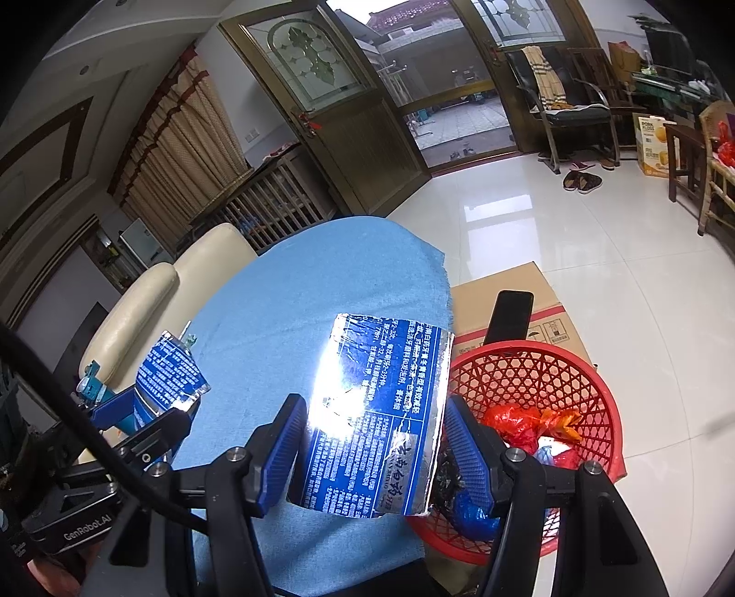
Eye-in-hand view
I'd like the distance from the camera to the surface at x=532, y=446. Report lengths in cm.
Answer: 27.4
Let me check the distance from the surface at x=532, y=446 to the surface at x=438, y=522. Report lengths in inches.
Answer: 5.7
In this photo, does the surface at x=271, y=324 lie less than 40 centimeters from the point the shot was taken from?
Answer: no
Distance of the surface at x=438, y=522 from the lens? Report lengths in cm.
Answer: 22.5
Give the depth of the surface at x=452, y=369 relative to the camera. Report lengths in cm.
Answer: 31.8
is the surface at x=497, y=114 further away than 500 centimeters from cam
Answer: no
